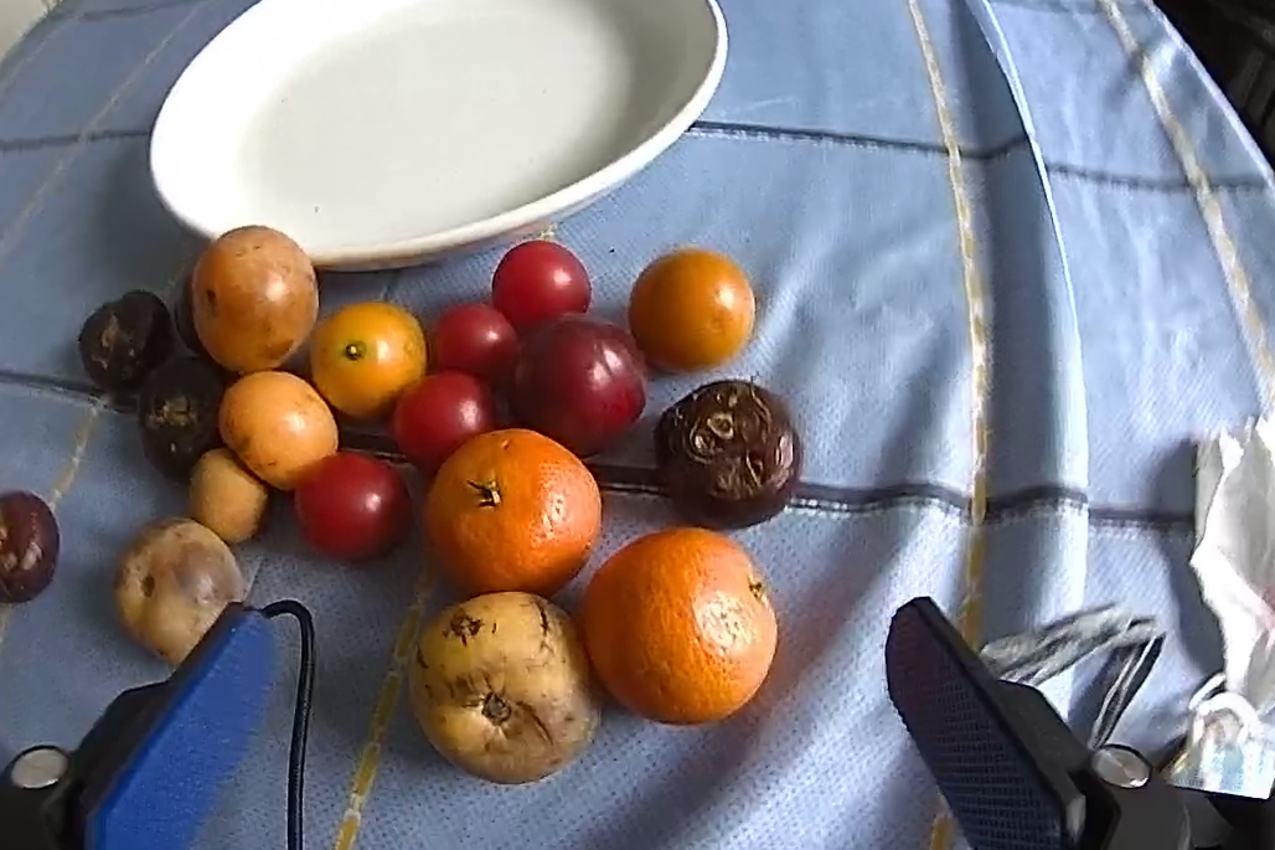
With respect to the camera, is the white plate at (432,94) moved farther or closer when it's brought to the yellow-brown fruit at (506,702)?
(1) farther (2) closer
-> (2) closer
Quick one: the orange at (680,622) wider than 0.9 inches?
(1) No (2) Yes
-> (2) Yes
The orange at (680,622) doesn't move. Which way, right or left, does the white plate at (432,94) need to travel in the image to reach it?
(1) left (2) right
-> (2) right
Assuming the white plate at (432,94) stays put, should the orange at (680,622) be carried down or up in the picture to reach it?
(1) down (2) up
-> (2) up
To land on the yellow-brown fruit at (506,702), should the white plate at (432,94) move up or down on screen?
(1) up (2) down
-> (2) down
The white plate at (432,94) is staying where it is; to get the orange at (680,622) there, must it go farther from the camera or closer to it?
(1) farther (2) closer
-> (1) farther
